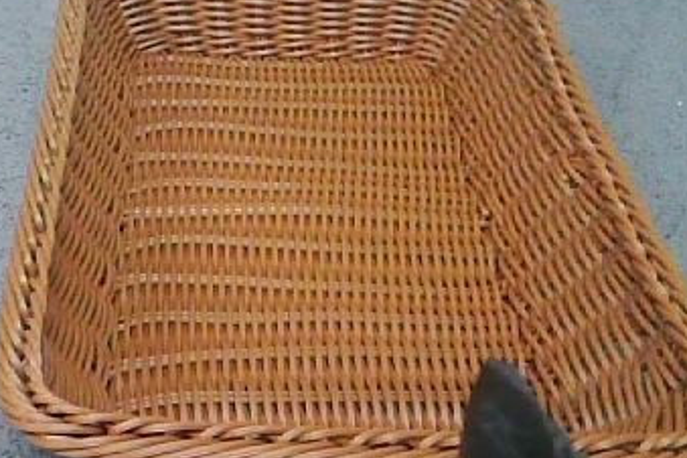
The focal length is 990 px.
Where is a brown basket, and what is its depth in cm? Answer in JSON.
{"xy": [327, 179], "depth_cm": 47.5}
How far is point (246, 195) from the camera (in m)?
0.462
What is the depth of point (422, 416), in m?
0.375
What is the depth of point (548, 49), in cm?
47.3
